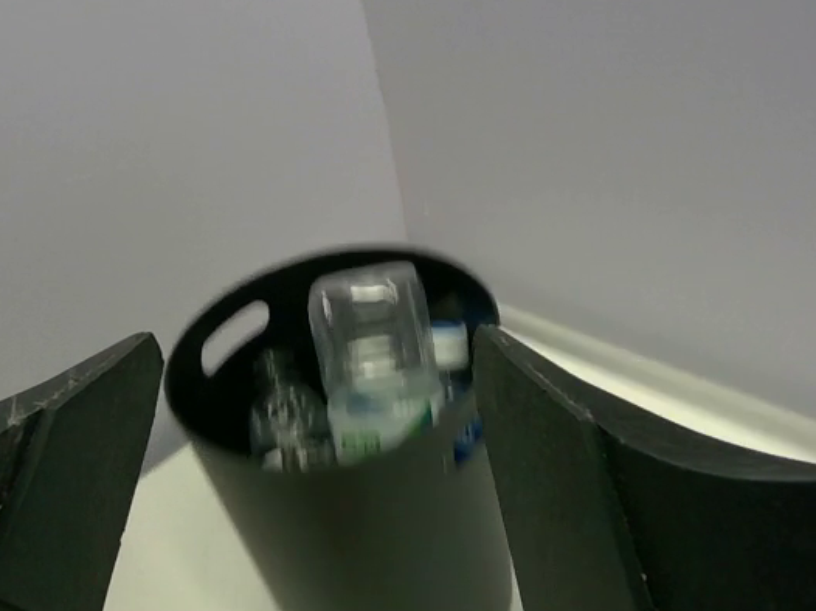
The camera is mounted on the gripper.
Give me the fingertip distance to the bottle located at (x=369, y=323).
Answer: ~19.1 centimeters.
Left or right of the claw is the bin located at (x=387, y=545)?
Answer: Right.
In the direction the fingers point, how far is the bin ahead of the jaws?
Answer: ~0.9 centimeters.
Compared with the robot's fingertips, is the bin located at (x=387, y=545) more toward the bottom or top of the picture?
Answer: Bottom.
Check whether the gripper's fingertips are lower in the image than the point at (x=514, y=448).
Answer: No.
